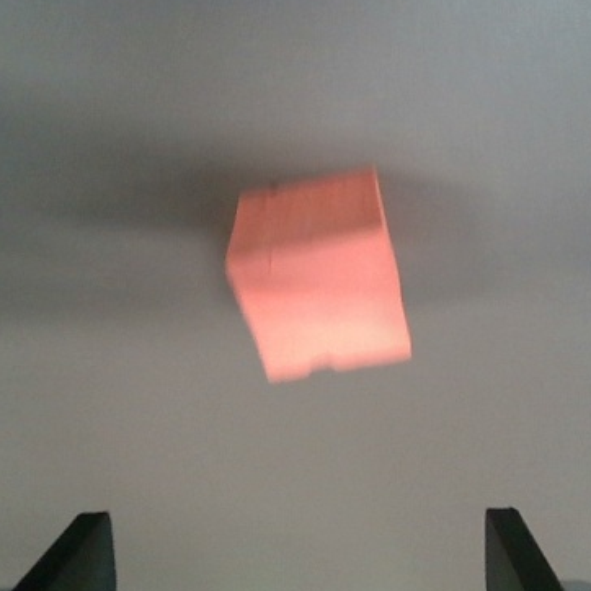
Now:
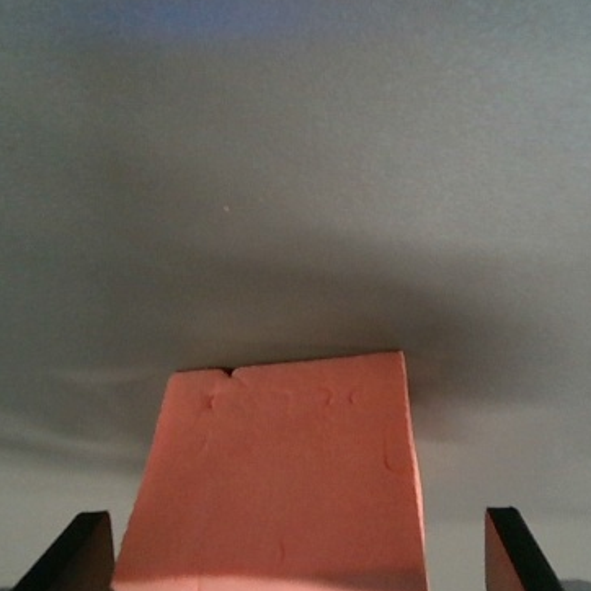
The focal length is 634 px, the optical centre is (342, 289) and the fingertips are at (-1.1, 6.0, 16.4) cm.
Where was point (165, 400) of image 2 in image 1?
[240, 200]
